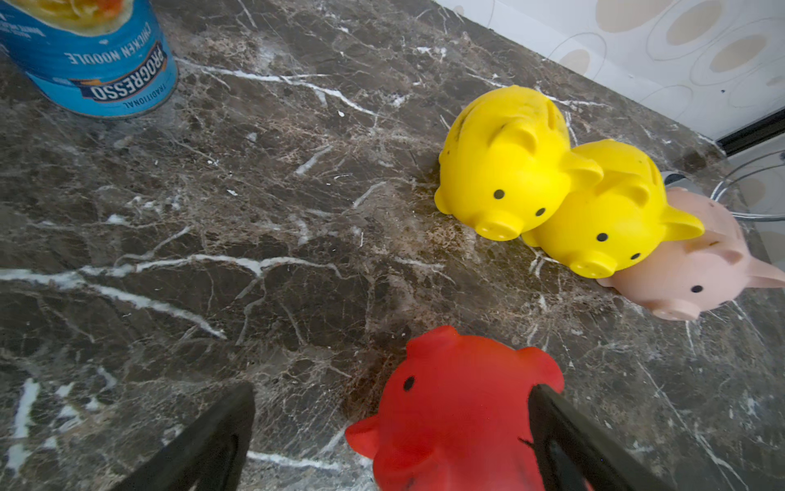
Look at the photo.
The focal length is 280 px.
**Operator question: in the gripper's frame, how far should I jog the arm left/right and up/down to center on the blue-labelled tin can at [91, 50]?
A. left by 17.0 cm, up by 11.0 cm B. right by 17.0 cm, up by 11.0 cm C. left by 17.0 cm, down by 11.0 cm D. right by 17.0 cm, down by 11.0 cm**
A.

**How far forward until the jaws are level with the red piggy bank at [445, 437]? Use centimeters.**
1.0 cm

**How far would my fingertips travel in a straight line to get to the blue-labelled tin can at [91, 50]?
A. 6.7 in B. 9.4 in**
B.

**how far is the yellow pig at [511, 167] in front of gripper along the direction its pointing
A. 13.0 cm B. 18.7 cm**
A.

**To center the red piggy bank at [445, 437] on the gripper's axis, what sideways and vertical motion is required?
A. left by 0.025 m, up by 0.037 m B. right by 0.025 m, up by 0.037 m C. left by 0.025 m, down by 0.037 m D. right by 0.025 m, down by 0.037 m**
D.

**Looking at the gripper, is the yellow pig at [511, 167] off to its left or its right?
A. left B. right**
B.

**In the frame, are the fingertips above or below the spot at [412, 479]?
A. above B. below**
A.

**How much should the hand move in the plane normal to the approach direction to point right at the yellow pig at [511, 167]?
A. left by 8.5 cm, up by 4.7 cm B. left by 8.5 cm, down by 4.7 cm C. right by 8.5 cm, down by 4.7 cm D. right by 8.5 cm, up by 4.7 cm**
D.

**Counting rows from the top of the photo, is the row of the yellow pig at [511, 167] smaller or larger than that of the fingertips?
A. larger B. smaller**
B.

